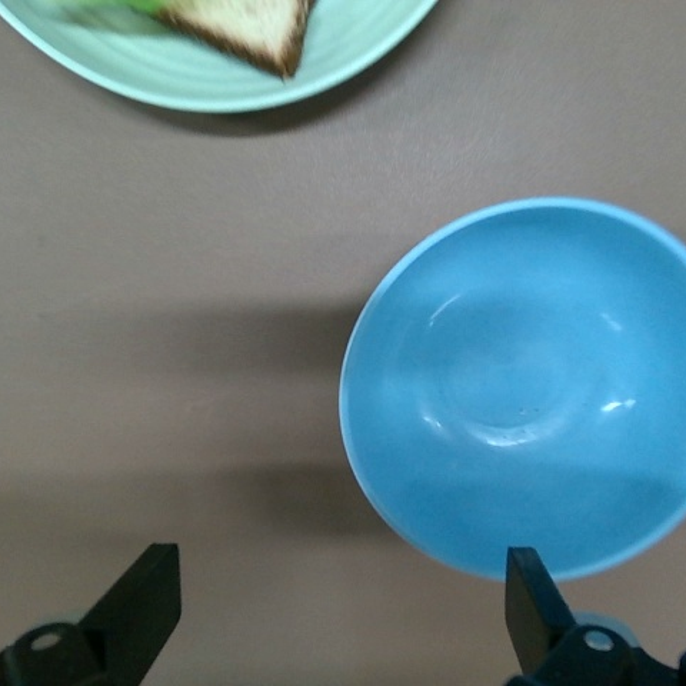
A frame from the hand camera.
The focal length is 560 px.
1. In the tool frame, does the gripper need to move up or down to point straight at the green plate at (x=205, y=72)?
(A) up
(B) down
A
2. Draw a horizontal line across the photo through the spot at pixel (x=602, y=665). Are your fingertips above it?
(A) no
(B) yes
B
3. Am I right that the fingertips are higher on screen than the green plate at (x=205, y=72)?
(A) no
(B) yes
A
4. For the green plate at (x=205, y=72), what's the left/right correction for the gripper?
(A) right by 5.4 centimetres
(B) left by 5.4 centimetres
B
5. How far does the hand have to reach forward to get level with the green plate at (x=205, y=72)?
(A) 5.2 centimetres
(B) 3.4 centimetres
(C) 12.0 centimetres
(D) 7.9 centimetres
A
